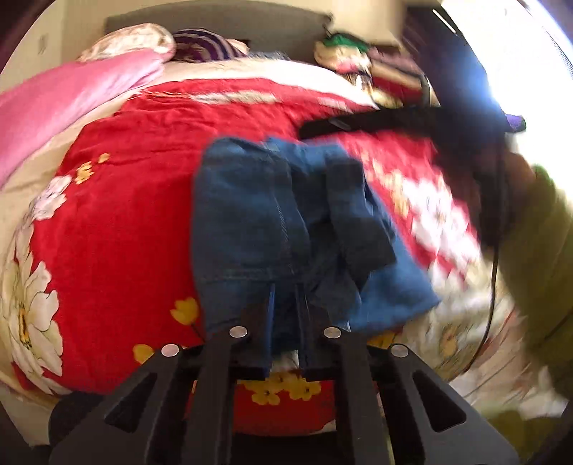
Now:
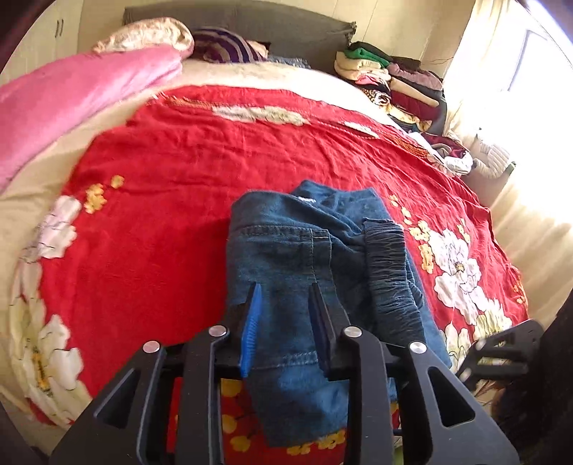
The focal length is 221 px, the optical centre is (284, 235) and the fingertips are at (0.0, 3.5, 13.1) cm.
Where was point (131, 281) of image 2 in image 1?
[111, 225]
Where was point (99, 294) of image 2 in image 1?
[82, 240]
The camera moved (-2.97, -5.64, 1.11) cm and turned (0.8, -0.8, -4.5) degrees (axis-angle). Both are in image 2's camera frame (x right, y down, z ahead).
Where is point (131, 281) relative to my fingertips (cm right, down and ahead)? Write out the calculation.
In image 1: (111, 225)
Lens distortion: too large to triangulate
Depth by eye ≈ 14.6 cm
Right of the camera ≈ -12.5 cm
Down from the camera ≈ 3.7 cm
Offset = (right, down, depth) - fingertips = (-12.5, 3.7, 14.6) - (0.0, 3.5, 13.1) = (-12.5, 0.2, 1.5) cm
Is that point where the fingertips would close? no
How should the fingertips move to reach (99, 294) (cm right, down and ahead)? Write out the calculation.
In image 1: (82, 240)
Lens distortion: too large to triangulate
Depth by eye ≈ 12.7 cm
Right of the camera ≈ -15.0 cm
Down from the camera ≈ 4.8 cm
Offset = (right, down, depth) - fingertips = (-15.0, 4.8, 12.7) - (0.0, 3.5, 13.1) = (-15.0, 1.3, -0.4) cm
Is that point where the fingertips would close? no
